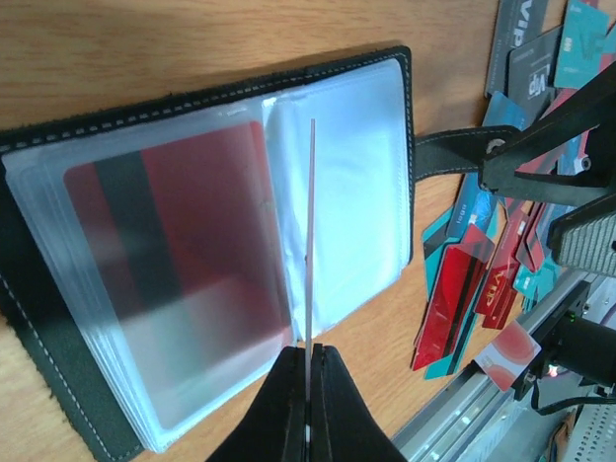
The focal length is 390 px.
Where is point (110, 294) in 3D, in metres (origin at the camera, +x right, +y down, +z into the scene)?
(-0.051, 0.016, 0.098)

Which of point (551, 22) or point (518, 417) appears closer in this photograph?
point (551, 22)

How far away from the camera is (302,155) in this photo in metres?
0.127

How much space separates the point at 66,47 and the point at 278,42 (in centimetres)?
6.0

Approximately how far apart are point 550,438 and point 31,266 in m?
0.801

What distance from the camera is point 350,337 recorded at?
193mm

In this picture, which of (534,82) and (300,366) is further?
(534,82)

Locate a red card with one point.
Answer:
[312, 233]

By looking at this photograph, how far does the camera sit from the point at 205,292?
117mm

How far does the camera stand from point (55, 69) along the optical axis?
8.6 centimetres

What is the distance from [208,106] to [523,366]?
39.1 cm

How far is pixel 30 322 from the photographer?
0.092 m

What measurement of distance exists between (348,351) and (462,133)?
119mm

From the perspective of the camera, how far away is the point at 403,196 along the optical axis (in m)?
0.172

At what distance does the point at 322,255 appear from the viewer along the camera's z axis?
0.481ft

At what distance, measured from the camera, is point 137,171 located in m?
0.095

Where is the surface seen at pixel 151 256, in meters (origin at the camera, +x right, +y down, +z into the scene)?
(-0.042, 0.007, 0.102)

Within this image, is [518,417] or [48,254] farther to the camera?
[518,417]
